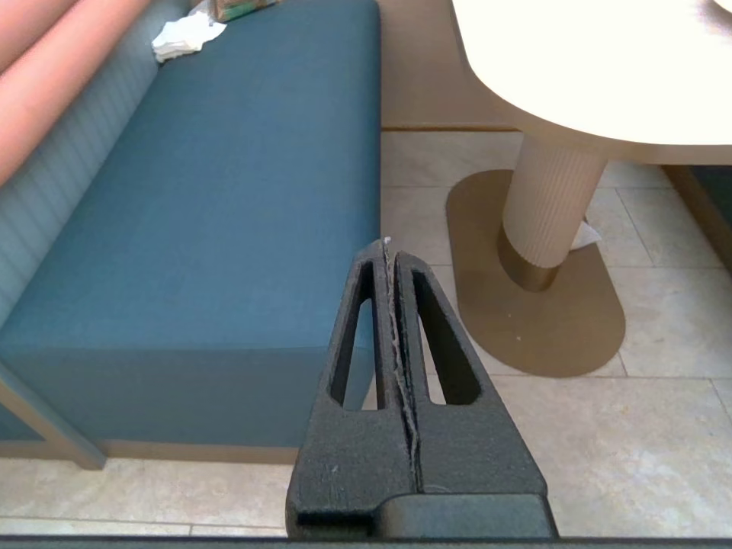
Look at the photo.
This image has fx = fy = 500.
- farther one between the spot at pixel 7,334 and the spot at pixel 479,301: the spot at pixel 479,301
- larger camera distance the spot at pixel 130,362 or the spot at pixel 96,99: the spot at pixel 96,99
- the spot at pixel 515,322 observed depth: 1.206 m
